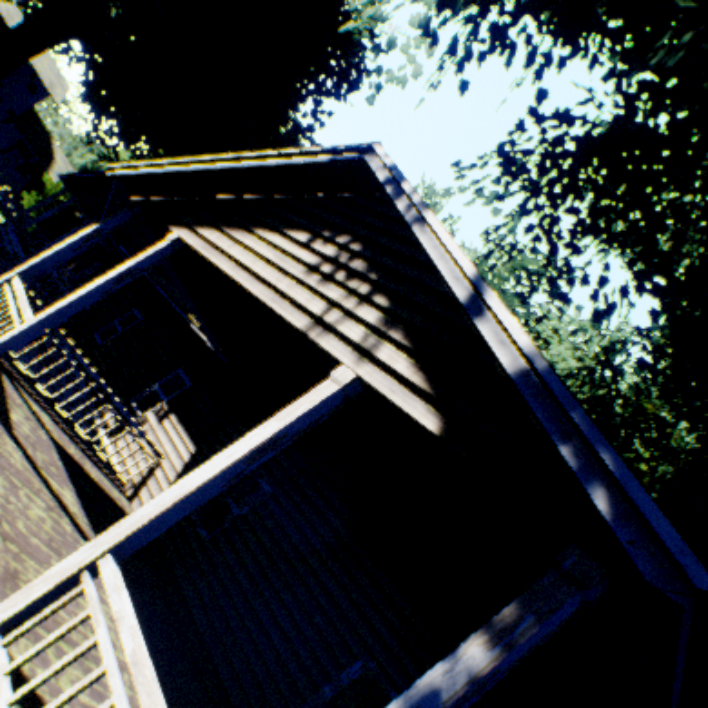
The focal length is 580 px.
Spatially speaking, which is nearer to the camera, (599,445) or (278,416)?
(599,445)

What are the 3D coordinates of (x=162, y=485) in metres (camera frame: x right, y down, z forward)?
(-4.17, 2.90, 12.24)

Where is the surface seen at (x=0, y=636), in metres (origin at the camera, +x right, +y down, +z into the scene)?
(-2.62, 2.10, 4.02)

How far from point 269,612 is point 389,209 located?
21.2 feet

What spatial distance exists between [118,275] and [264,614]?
5.75 metres

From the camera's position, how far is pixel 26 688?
3.58m

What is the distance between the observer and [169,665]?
24.3 feet

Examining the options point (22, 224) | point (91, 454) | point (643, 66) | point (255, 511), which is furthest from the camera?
point (22, 224)

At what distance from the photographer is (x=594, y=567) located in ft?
9.91

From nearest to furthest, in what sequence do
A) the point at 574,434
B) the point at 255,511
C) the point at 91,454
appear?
1. the point at 574,434
2. the point at 255,511
3. the point at 91,454

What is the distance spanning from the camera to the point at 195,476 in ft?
15.0

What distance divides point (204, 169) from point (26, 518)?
5547mm

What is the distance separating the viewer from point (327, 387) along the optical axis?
4.93 m

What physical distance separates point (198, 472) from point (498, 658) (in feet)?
8.98

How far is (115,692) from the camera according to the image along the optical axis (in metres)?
3.36

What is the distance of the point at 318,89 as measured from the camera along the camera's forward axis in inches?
1217

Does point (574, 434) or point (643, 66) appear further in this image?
point (643, 66)

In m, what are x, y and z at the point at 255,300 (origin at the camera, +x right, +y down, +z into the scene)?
(-1.14, -0.58, 6.71)

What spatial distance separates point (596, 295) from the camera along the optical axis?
9476 mm

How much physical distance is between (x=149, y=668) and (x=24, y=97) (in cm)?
5328

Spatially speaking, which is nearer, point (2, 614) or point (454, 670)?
point (454, 670)

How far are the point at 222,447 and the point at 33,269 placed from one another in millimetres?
5065

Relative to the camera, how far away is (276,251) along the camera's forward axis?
7.27m
